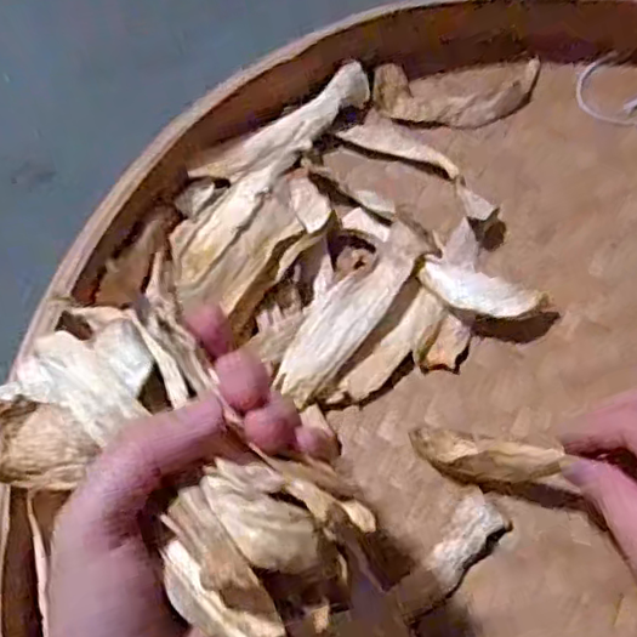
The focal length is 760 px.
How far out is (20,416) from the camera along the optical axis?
0.866 feet

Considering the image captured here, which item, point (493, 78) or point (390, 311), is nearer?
point (390, 311)

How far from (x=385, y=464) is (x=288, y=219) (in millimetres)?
139

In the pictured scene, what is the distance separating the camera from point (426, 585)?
343 millimetres

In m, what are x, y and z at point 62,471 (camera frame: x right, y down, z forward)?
(-0.083, 0.050, 0.259)

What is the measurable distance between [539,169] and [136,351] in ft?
0.937

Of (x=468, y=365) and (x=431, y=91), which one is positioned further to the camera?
(x=431, y=91)

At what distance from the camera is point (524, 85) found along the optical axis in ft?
1.503

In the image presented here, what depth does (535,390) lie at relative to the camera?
0.392 meters

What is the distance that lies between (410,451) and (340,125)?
0.200 metres

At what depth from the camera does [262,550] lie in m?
0.242

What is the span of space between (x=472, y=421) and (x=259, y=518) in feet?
0.576

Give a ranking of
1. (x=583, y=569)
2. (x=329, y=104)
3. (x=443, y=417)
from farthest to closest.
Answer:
1. (x=329, y=104)
2. (x=443, y=417)
3. (x=583, y=569)

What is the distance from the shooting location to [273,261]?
408mm

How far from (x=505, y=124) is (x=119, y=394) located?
0.999ft

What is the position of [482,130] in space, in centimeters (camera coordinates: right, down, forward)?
(10.0, -11.5, 45.9)

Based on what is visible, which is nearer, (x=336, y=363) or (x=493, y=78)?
(x=336, y=363)

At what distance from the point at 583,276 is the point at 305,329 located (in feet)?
0.524

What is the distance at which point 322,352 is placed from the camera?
1.282 feet

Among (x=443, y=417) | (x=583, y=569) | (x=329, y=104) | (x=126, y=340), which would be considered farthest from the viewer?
(x=329, y=104)

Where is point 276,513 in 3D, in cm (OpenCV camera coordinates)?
(-1.3, 6.1, 24.1)

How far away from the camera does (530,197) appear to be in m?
0.445

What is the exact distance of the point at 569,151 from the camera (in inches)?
17.64
